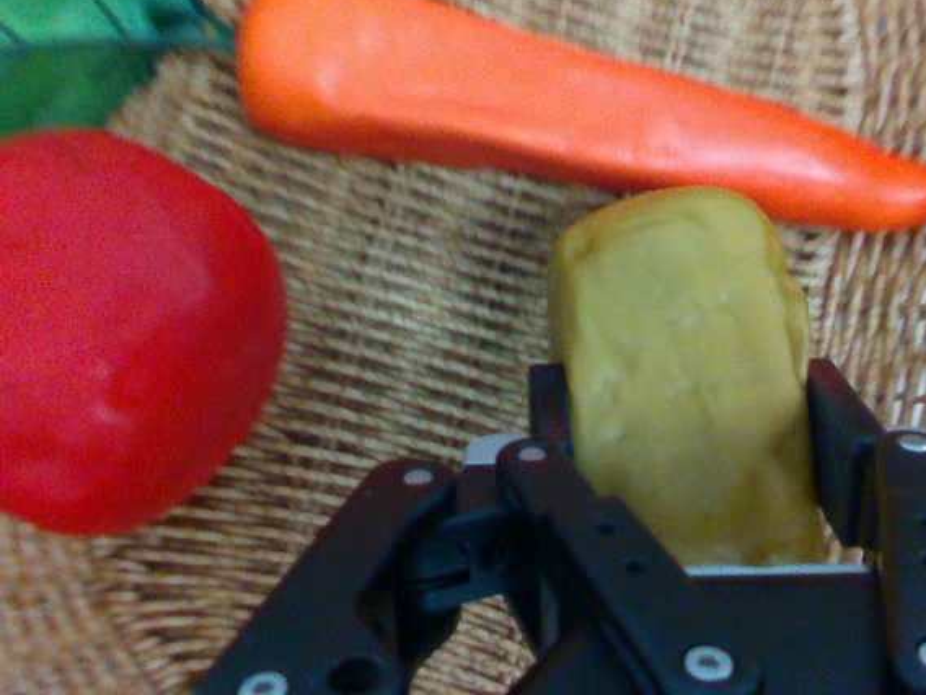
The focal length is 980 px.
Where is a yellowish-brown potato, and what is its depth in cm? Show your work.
Location: (685, 362)
Endpoints: (569, 394), (807, 370)
Size in the image = sqrt((807 - 569)^2 + (394 - 370)^2) = 239 px
Real size: about 4.5 cm
Distance = focal length * real size / size in the image = 980 * 4.5 / 239 = 18.5 cm
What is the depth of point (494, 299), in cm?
25.2
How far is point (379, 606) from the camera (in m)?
0.117
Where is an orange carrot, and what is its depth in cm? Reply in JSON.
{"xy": [555, 93], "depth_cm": 23.5}
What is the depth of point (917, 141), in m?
0.258
